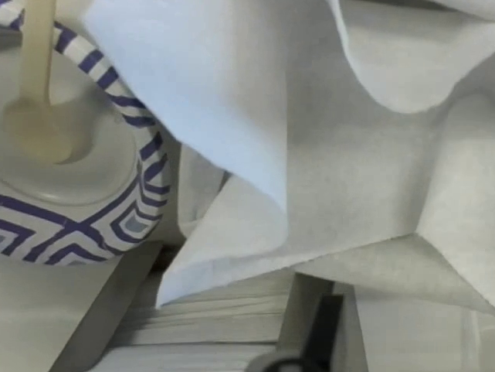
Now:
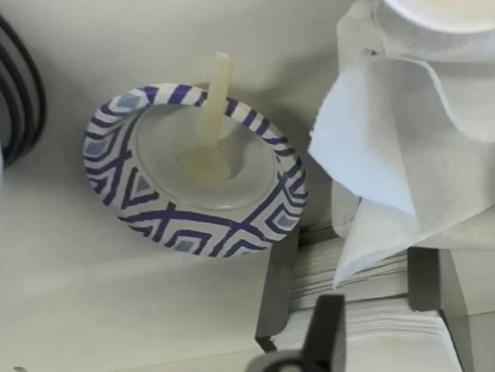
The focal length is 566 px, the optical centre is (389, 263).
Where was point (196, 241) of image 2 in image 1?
[9, 236]
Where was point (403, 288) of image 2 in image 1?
[273, 334]
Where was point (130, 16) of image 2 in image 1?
out of view
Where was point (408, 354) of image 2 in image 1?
out of view
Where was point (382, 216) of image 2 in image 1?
[245, 211]
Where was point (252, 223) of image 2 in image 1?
[93, 224]
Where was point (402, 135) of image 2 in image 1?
[281, 88]
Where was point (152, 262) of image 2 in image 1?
out of view
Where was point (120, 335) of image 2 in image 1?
out of view
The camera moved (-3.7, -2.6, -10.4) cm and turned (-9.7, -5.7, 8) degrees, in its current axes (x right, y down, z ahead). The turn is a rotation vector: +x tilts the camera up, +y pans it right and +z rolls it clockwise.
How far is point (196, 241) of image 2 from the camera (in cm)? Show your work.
Match in image 1: (9, 236)
Lens distortion: small
With the camera's turn undone = (9, 236) rotated by (9.7, 5.7, -8) degrees = (75, 191)
Parallax in x = 75 - 196 = -121 px
Pixels from centre = 75 - 389 = -314 px
Depth = (focal length · move right - pixels from centre · move ahead) / parallax = (566 · (-3.7) - (-314) · (-10.4)) / (-121) = (-2094.2 - 3265.6) / (-121) = -5359.8 / (-121) = 44.3 cm
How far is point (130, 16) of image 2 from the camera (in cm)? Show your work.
Match in image 1: out of view, so can't triangulate
Depth by eye ≈ 33.5 cm
